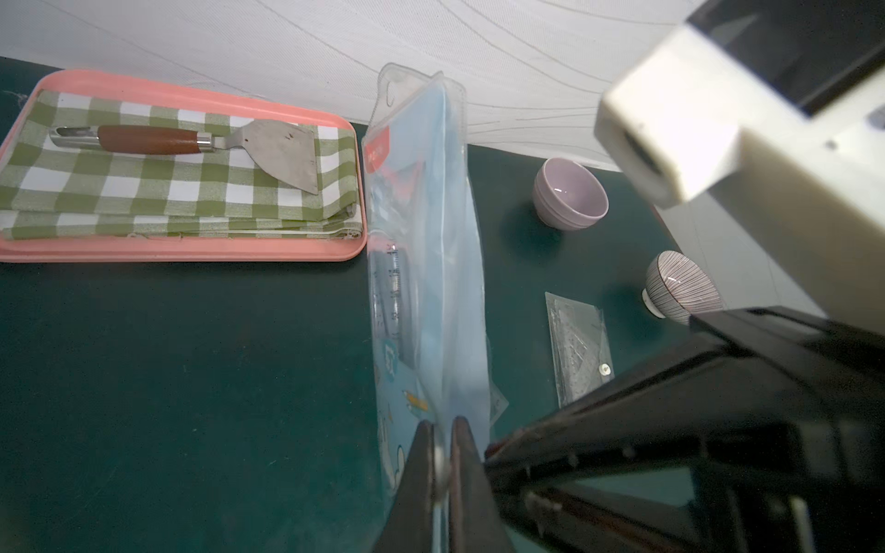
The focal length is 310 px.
The pink tray appears at a camera distance of 319 millimeters.
To fit around the bowl at [563, 183], the fingers should spread 116 millimeters.
